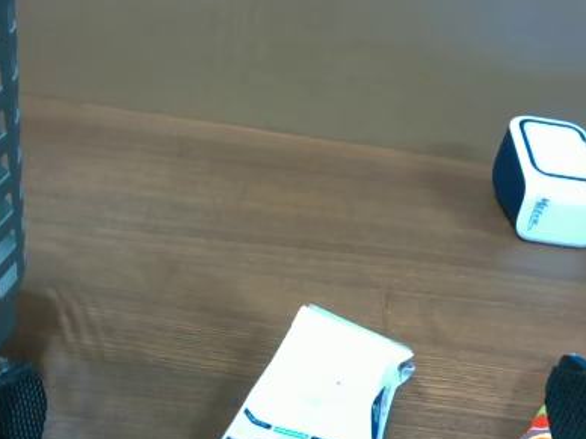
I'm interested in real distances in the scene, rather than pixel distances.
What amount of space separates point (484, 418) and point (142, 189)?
349 millimetres

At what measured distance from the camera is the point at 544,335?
1.213 ft

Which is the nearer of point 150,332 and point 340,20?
point 150,332

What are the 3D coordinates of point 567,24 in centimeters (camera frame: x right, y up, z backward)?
(30.0, 21.4, -52.6)

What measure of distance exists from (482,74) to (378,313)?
34.6 cm

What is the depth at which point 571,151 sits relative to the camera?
487mm

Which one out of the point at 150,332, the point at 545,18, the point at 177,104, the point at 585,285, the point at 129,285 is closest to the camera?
the point at 150,332

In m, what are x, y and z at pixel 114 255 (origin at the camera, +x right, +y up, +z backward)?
(-0.141, -0.028, -0.387)

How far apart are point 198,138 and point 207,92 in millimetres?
66

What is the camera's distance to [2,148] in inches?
9.51

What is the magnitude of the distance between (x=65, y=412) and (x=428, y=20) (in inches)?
19.82

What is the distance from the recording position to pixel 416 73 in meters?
0.570

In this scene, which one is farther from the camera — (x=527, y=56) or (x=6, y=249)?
(x=527, y=56)

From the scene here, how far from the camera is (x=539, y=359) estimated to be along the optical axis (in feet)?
1.141

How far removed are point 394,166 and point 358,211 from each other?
0.123 metres

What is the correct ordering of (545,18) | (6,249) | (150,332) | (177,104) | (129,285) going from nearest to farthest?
(6,249), (150,332), (129,285), (545,18), (177,104)

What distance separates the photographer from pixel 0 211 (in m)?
0.254

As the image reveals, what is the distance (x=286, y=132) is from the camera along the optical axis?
62.3 cm

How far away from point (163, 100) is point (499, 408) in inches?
19.81

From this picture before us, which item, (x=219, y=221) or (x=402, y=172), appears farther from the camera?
(x=402, y=172)

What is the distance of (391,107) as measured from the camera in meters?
0.595

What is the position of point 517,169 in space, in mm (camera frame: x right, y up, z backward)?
(222, 49, -480)

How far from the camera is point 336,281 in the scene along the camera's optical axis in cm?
39.3
